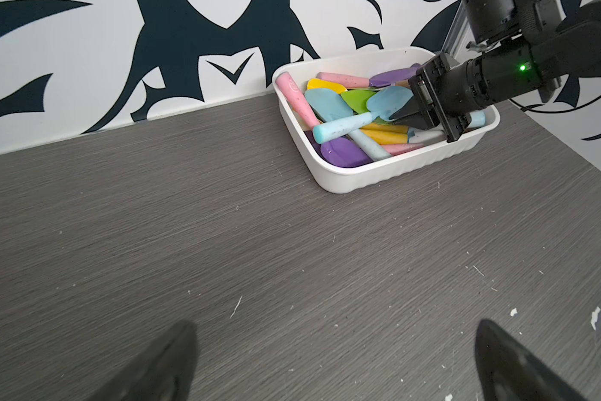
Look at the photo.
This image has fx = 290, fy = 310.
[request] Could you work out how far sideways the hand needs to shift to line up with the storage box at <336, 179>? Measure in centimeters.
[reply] right by 1.1
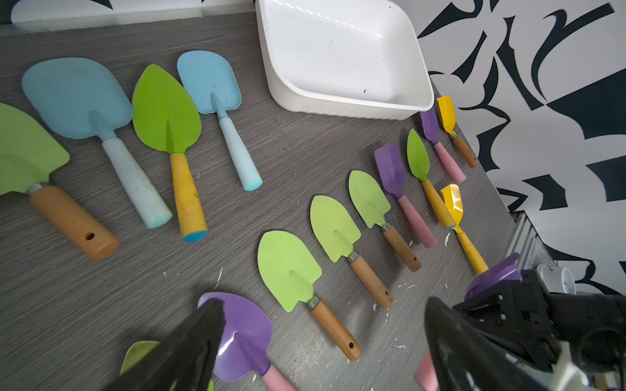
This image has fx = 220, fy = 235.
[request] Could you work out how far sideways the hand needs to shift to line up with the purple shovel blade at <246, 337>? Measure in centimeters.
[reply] left by 8.5
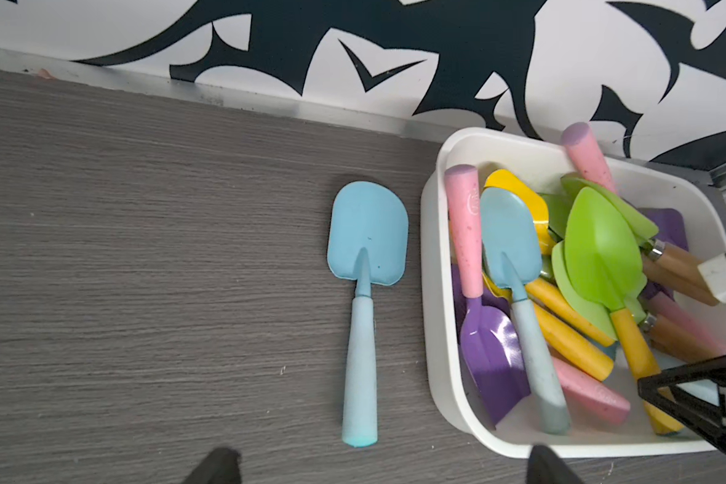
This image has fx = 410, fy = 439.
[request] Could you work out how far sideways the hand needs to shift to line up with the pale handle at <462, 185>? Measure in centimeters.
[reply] right by 6.9
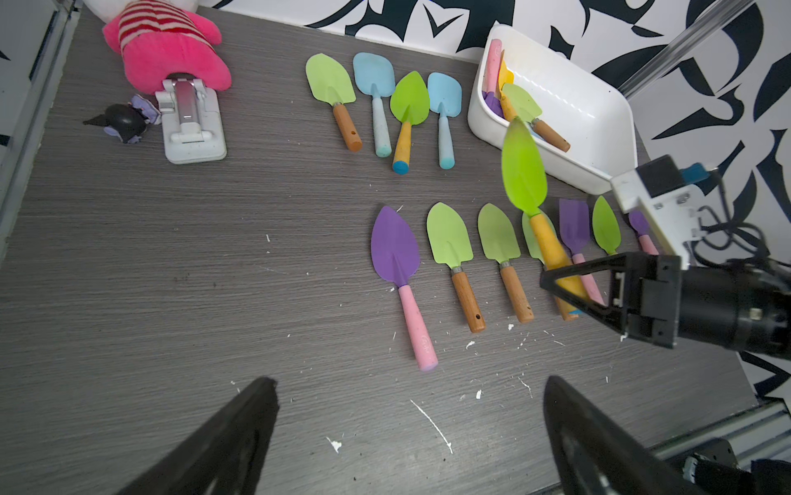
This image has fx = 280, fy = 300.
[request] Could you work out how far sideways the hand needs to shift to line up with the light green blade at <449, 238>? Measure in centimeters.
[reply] right by 7.3
